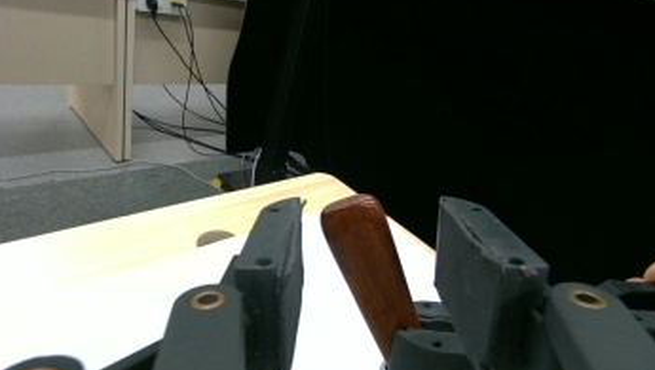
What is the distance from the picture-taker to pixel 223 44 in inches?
66.86

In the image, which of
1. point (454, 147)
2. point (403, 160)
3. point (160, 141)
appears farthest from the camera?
point (160, 141)

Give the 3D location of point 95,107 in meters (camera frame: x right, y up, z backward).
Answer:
(-0.964, 0.323, -1.744)

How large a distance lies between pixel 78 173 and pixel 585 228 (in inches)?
66.71

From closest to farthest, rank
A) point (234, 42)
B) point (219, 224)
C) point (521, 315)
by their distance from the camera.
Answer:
point (521, 315), point (219, 224), point (234, 42)

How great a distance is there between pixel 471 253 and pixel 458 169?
119.3cm

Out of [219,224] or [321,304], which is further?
[219,224]

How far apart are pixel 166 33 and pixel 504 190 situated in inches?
50.34

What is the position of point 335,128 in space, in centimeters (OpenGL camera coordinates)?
(2.9, 20.5, -150.1)

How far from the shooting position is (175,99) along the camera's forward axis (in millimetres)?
2320

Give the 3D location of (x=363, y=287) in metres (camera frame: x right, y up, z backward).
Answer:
(0.010, -0.027, -0.109)

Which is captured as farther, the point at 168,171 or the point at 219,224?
the point at 168,171

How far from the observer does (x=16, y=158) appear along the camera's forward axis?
5.102 feet

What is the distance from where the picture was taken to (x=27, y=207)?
4.403ft

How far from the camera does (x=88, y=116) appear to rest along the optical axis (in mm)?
1832

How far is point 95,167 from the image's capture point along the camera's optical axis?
5.344 feet

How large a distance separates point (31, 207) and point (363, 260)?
1577mm

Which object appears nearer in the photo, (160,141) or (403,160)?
(403,160)

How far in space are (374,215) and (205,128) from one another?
7.122ft

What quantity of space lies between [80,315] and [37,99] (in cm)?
208.8

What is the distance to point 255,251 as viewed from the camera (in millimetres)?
80

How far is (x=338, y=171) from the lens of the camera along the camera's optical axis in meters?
1.544

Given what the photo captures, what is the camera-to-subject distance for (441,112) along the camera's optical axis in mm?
1218
